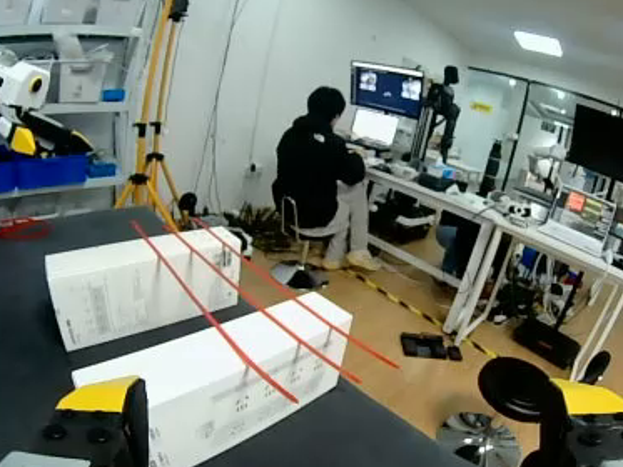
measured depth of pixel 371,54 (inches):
141.0
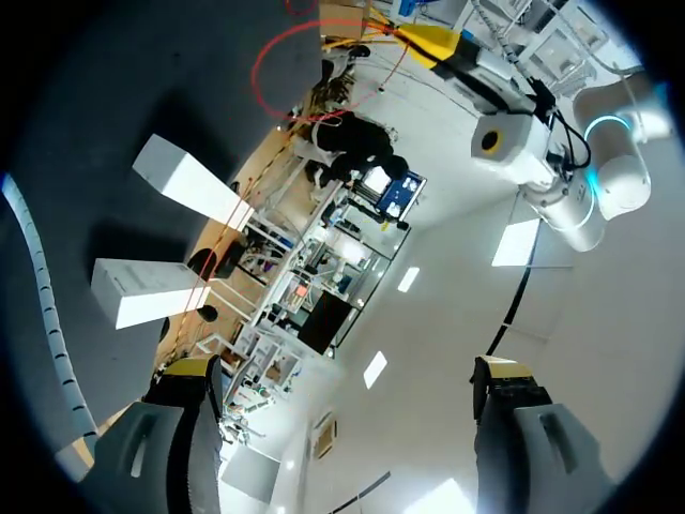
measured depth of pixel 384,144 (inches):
60.4
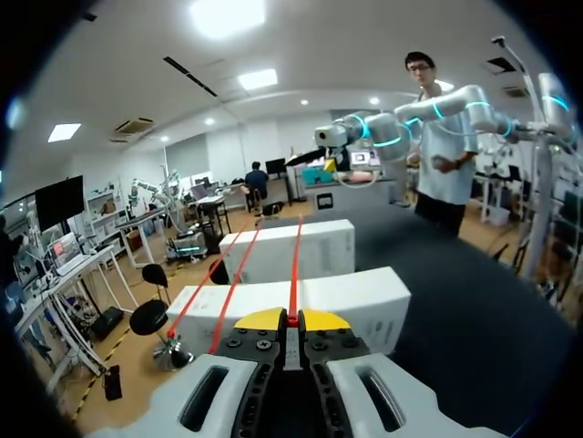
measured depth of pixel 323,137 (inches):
21.3
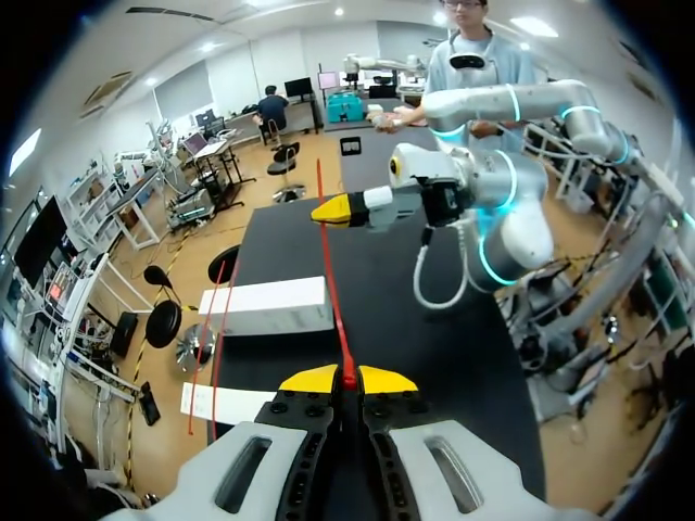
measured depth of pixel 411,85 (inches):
139.8
